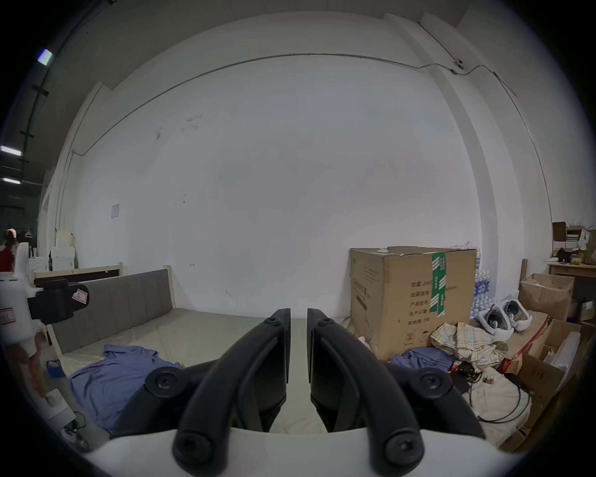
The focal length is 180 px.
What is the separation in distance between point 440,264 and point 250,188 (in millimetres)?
1270

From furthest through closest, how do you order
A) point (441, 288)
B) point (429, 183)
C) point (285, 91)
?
point (285, 91)
point (429, 183)
point (441, 288)

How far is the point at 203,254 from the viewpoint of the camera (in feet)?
4.226

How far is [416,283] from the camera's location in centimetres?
57.0

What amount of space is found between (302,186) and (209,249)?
0.868m

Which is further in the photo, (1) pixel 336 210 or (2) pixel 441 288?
(1) pixel 336 210

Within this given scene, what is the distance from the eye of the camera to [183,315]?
114.9 centimetres

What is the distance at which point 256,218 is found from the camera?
1.257m

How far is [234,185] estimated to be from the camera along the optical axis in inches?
50.27

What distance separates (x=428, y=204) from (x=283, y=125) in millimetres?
1339

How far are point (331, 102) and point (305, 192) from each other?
2.874 feet

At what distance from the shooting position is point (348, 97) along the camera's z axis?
1.199 m

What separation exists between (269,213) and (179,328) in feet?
3.395

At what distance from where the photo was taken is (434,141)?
112.0 cm

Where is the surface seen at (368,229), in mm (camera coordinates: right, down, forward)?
(502, -67, 1185)

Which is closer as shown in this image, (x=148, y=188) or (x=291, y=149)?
(x=291, y=149)

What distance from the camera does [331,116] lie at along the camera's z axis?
121.6cm

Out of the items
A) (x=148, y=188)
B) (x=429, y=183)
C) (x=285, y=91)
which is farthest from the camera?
(x=148, y=188)

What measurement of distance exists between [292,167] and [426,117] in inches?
55.71

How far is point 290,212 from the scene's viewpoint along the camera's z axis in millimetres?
1237

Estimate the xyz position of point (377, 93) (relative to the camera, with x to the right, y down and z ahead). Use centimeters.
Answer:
(74.1, -135.6, 117.0)

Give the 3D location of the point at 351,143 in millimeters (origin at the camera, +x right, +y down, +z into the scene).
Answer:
(412, -736, 1201)

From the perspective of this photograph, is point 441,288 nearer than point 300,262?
Yes
